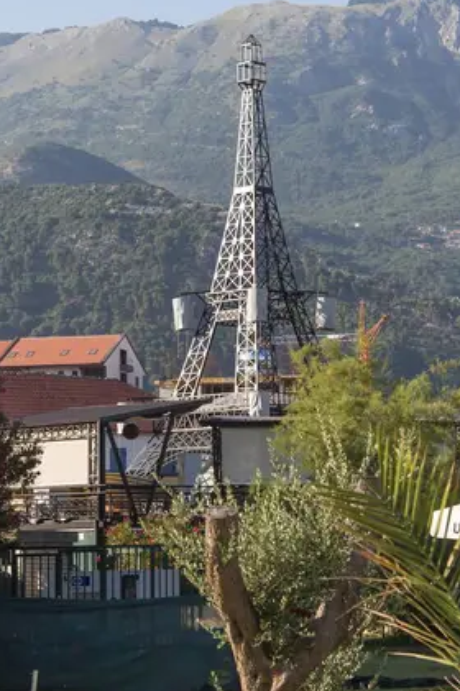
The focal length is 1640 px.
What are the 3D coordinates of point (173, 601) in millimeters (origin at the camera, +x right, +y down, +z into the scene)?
(-815, 3685, 23615)

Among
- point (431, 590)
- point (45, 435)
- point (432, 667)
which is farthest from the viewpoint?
point (45, 435)

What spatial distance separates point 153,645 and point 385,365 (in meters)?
29.2

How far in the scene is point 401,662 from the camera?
28830 millimetres

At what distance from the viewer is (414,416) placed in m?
45.3

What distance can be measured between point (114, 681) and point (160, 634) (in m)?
0.96

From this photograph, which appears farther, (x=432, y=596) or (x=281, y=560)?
(x=281, y=560)

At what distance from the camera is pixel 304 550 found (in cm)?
1326

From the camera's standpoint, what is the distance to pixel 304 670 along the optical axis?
12550 mm

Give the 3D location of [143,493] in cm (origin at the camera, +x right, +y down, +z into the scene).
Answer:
(-235, 403, 4471)

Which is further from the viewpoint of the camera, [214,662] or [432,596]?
[214,662]

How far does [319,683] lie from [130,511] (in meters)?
26.9

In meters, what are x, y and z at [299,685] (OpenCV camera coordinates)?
(0.53, 2.60, 12.57)

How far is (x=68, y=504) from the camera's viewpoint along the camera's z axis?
44.8 meters

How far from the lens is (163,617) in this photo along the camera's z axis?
23585 mm

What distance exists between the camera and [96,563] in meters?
29.4

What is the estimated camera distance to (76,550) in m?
27.5

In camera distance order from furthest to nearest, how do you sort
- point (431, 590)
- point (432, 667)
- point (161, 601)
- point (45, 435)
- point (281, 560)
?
1. point (45, 435)
2. point (432, 667)
3. point (161, 601)
4. point (281, 560)
5. point (431, 590)

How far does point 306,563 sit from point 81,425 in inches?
1249

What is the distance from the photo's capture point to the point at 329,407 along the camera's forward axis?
4552cm

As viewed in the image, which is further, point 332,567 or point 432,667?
point 432,667

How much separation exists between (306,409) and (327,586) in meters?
34.0

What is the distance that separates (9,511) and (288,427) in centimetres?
1922
